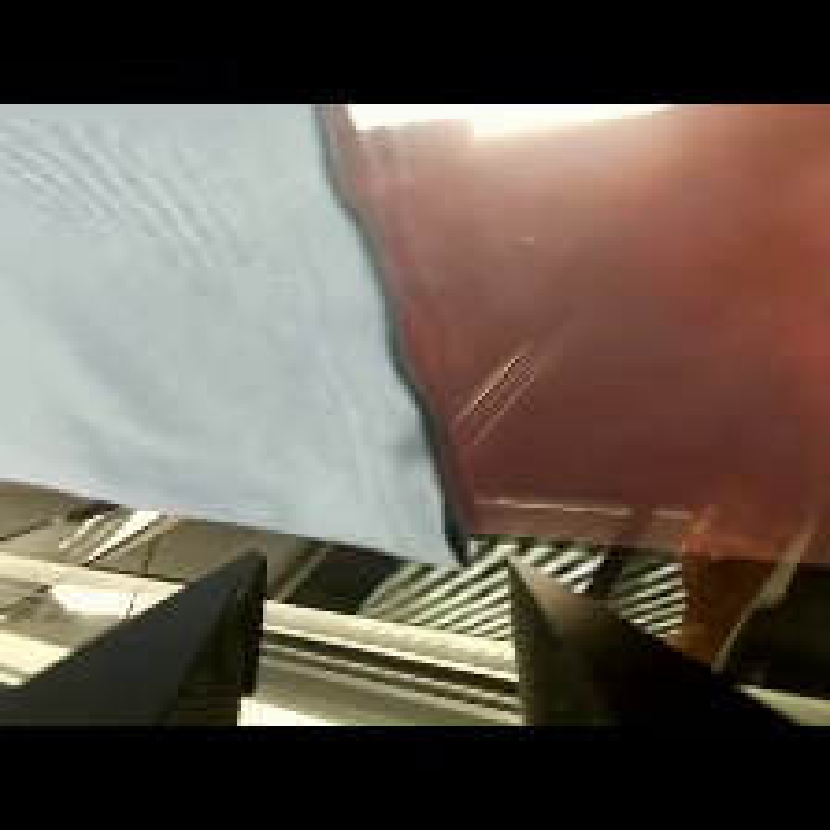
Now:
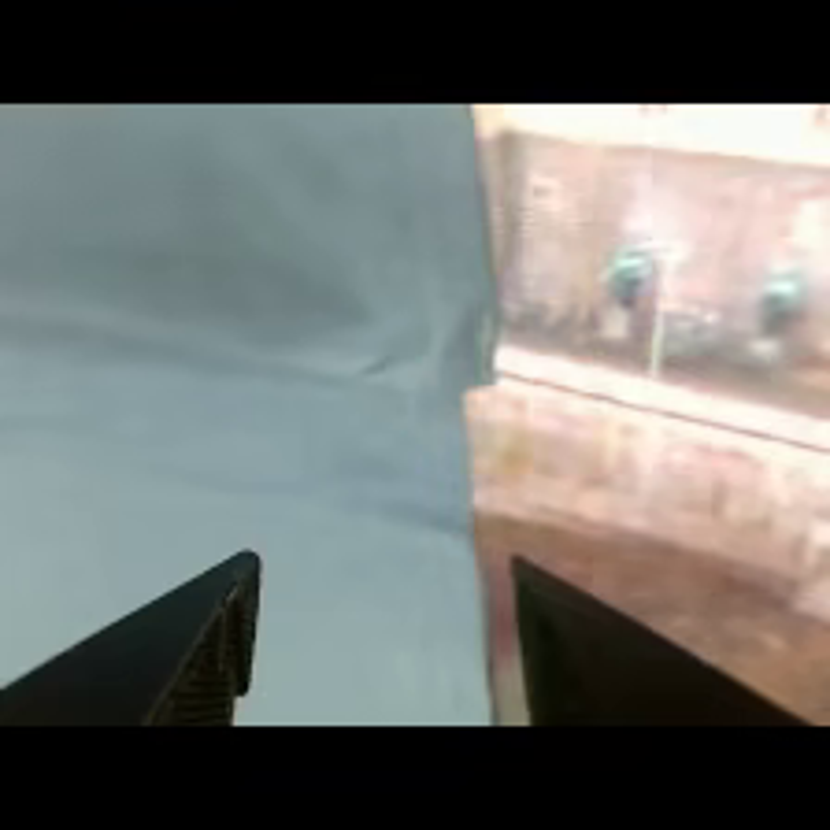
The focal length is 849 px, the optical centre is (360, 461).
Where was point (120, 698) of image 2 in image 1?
on the gripper
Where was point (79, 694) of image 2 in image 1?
on the gripper
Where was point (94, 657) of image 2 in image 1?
on the gripper
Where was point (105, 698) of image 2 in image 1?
on the gripper
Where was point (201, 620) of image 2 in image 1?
on the gripper
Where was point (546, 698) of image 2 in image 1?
on the gripper
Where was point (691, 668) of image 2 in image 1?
on the gripper
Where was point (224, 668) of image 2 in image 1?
on the gripper
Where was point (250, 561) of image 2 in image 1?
on the gripper
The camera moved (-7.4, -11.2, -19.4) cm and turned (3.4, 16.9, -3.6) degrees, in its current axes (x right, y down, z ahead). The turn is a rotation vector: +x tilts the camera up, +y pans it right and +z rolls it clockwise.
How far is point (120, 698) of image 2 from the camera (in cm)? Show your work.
Match in image 1: it moves with the camera, so can't triangulate
Depth ≈ 10.6 cm
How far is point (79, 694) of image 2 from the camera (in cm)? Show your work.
Match in image 1: it moves with the camera, so can't triangulate
Depth ≈ 10.6 cm
